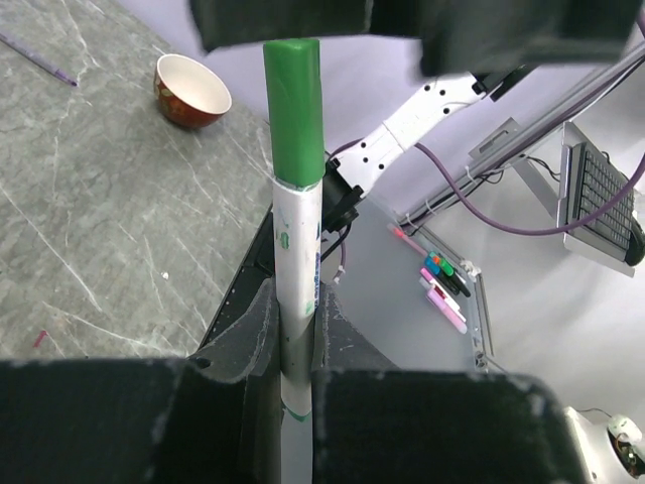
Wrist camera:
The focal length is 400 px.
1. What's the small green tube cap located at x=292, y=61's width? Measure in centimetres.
1.1
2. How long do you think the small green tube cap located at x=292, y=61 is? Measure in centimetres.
3.0
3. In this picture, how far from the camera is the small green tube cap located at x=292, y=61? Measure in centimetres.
7.7
